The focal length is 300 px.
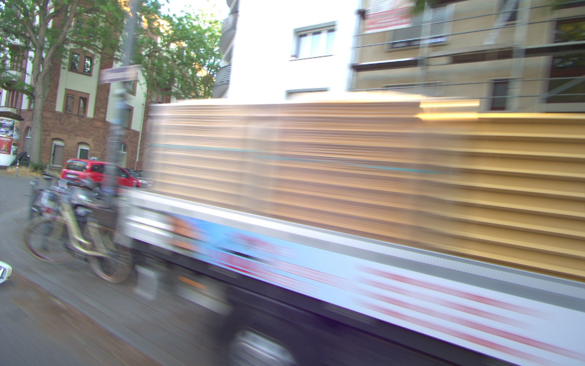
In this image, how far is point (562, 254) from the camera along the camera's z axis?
133 cm

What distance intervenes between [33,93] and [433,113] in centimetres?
2915

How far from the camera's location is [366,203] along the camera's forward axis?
5.99 feet

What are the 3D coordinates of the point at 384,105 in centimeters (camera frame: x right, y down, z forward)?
(51, -46, 168)

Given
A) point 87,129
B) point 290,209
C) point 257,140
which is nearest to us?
point 290,209

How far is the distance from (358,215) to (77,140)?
34.8 m

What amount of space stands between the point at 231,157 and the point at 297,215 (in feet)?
2.40

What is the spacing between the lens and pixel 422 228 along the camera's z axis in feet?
5.04

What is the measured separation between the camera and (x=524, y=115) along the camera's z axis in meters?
1.40

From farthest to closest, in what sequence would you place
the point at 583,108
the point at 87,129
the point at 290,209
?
the point at 87,129
the point at 290,209
the point at 583,108

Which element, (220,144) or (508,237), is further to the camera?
(220,144)

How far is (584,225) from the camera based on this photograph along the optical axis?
1.30 meters

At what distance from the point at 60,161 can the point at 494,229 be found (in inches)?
1429

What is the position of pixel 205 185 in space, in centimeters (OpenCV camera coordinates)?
(-72, -4, 244)

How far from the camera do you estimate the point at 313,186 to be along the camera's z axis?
1929mm

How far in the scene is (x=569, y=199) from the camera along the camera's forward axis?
1.30m

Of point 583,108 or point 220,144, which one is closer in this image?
point 583,108

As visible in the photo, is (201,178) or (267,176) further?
(201,178)

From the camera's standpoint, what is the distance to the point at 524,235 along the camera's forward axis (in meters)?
1.41

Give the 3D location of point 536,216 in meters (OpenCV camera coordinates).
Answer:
(1.09, 0.11, 1.35)

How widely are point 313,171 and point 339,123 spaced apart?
0.33 metres

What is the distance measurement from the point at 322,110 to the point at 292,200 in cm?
60

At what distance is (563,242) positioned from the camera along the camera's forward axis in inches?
52.4
